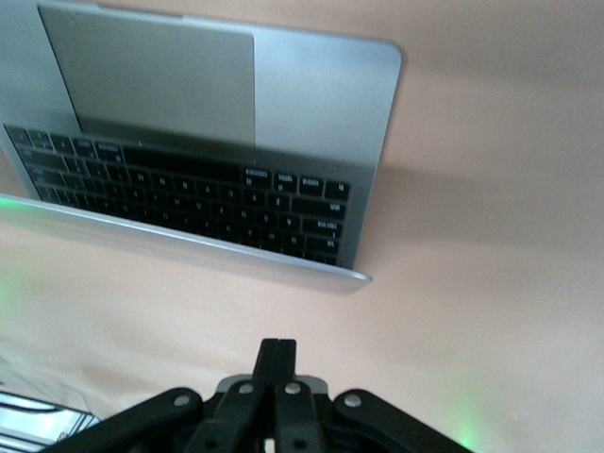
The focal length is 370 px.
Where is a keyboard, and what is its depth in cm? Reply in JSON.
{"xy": [286, 212], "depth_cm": 28.7}
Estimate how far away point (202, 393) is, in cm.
55.5
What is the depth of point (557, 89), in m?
0.203
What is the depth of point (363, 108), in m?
0.223
